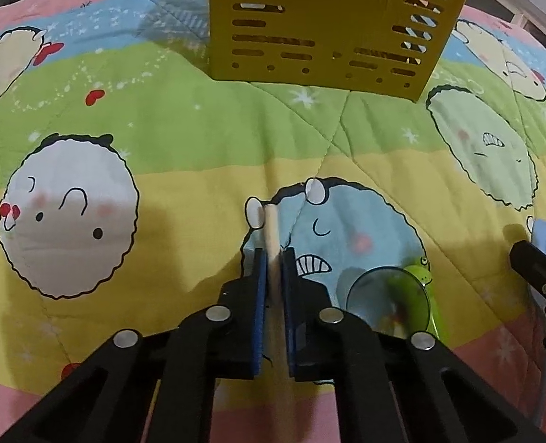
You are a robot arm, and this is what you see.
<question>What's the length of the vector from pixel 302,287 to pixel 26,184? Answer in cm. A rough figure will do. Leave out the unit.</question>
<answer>16</answer>
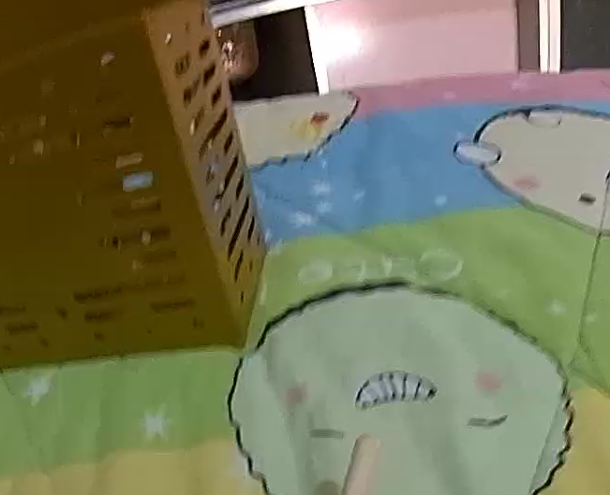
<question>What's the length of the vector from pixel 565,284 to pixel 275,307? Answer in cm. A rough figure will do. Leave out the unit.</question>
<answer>12</answer>
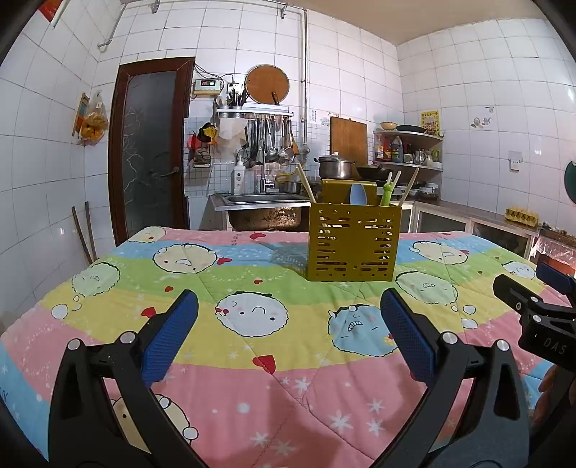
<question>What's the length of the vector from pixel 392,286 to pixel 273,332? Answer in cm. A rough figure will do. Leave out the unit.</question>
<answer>21</answer>
